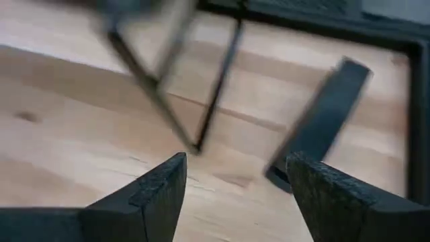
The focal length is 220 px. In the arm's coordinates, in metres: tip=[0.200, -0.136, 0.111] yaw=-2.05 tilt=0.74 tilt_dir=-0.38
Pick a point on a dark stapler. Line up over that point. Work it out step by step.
Dark stapler: pixel (322, 121)
Spot straight below the gripper: (238, 184)
Gap right in the image ≈ 0.076 m
Gap up in the image ≈ 0.049 m
Image right, in the arm's axes = (cos(yaw), sin(yaw)) = (cos(-2.05), sin(-2.05)) = (-0.461, -0.887)
Image up, in the arm's axes = (-sin(yaw), cos(yaw)) = (0.887, -0.461)
Move = gap right × image right + gap up × image up = 0.076 × (-0.461, -0.887) + 0.049 × (0.887, -0.461) = (0.008, -0.090) m
New position = tip + move = (0.200, -0.136) + (0.008, -0.090) = (0.208, -0.226) m
Length of the move = √(0.008² + (-0.090)²) = 0.090 m
Lined up to begin with (within 0.02 m)? 0.090 ≥ 0.02, so no
